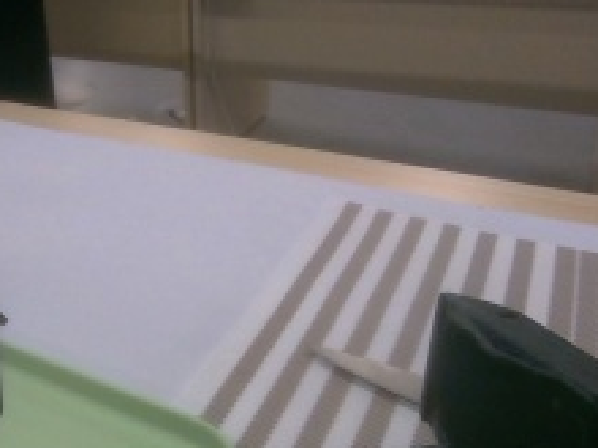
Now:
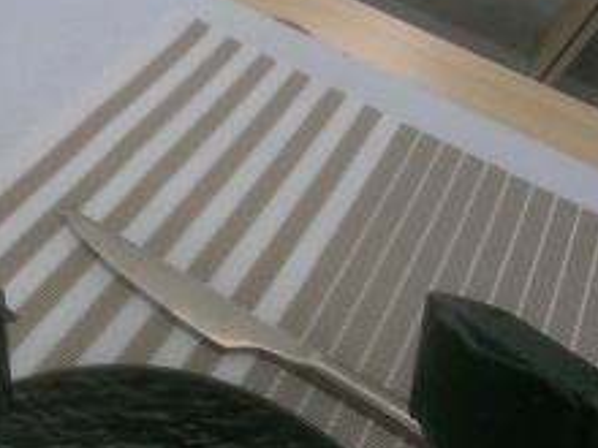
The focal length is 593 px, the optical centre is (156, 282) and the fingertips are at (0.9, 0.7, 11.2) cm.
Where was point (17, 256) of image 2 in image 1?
[285, 387]
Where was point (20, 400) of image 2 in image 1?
out of view
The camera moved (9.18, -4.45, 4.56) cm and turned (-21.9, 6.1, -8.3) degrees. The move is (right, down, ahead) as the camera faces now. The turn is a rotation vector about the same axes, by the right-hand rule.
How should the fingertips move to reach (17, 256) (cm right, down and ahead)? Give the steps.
In image 1: (285, 387)
Lens distortion: small
Without the rotation = (285, 387) rotated by (21.9, -6.1, 8.3) degrees = (220, 171)
Disparity in x = 220 - 17 = 203 px
Pixels from centre = 220 - 156 = 64 px
Depth = (focal length · move right - pixels from centre · move ahead) / disparity = (593 · 9.18 - 64 · 4.56) / 203 = (5443.74 - 291.84) / 203 = 5151.9 / 203 = 25.4 cm
Right of the camera = (x - centre x) · depth / focal length = (17 - 156) · 25.4 / 593 = -6.0 cm
Down from the camera = (y - centre y) · depth / focal length = (256 - 282) · 25.4 / 593 = -1.1 cm
From the fingertips = (right, down, depth) - fingertips = (-6.0, -1.1, 25.4) - (0.9, 0.7, 11.2) = (-6.9, -1.8, 14.2) cm
If I closed now, would that point be between the fingertips? no
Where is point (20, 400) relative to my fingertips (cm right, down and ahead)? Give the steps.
In image 1: out of view, so can't triangulate
Estimated depth ≈ 19.8 cm
Right of the camera = (x - centre x) · depth / focal length = (20 - 156) · 19.8 / 593 = -4.5 cm
Down from the camera = (y - centre y) · depth / focal length = (400 - 282) · 19.8 / 593 = 3.9 cm
From the fingertips = (right, down, depth) - fingertips = (-4.5, 3.9, 19.8) - (0.9, 0.7, 11.2) = (-5.4, 3.2, 8.6) cm
If I closed now, would that point be between the fingertips? no
